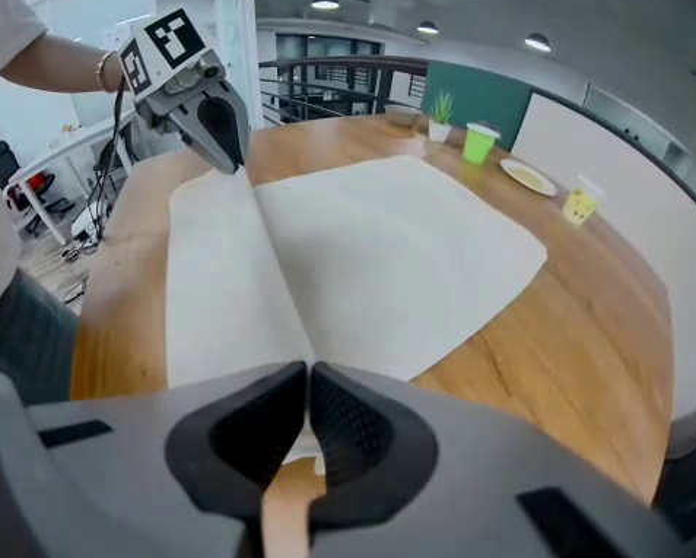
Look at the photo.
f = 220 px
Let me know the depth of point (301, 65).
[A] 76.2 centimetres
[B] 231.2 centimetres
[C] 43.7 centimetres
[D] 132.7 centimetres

D

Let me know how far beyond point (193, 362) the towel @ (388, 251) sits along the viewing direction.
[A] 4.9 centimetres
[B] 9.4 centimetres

B

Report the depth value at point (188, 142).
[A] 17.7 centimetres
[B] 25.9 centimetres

A

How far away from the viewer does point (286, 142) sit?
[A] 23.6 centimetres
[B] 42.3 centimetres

B

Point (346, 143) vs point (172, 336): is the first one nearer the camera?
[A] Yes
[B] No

B

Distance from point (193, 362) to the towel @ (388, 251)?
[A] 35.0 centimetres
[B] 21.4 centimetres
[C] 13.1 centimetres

B

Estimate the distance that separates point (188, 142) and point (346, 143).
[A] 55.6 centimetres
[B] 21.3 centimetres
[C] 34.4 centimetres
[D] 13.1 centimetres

C

